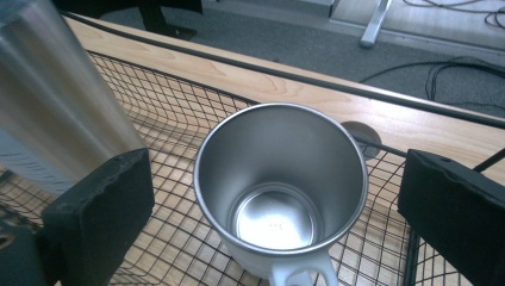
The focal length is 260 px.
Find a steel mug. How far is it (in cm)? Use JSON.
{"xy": [280, 179], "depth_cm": 20.0}
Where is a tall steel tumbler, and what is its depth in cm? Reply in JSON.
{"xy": [54, 94], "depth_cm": 14.4}
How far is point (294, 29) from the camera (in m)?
1.51
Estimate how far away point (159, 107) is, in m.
0.30
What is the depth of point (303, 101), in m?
0.30
